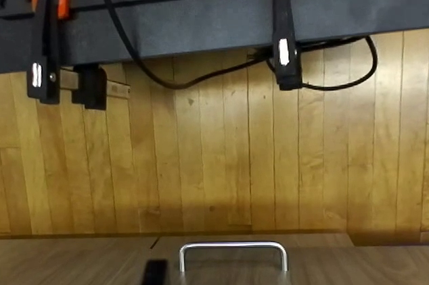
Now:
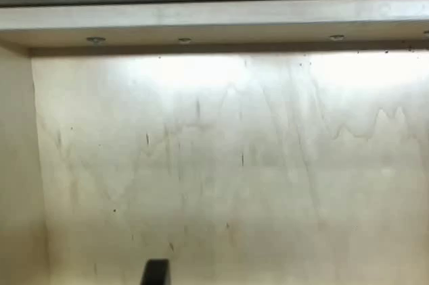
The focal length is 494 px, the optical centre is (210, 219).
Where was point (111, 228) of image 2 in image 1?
out of view
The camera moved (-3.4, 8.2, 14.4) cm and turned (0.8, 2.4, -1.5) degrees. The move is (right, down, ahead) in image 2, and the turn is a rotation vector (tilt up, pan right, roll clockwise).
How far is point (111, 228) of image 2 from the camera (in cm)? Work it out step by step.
In image 1: out of view, so can't triangulate
Estimated depth ≈ 40.0 cm
